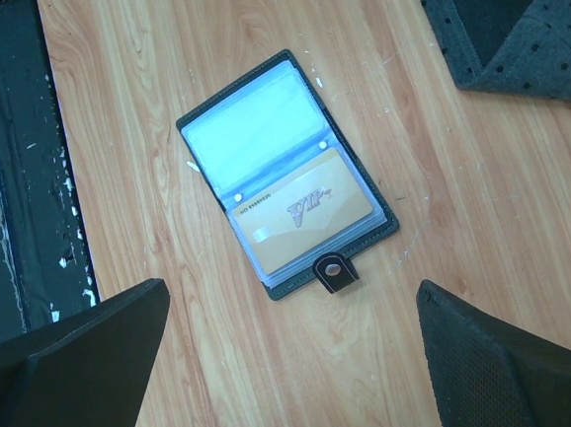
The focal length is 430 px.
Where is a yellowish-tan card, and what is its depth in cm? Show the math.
Position in the image: (315, 201)
Opposite edges: (249, 243), (354, 178)
Apparent span = sqrt((354 - 249)^2 + (243 - 178)^2) = 123 px
Real span ≈ 8.4 cm
Depth = focal length * real span / apparent span = 430 * 8.4 / 123 = 29.4 cm
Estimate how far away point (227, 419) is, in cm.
30.1
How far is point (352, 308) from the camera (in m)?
0.293
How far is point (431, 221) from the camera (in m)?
0.289
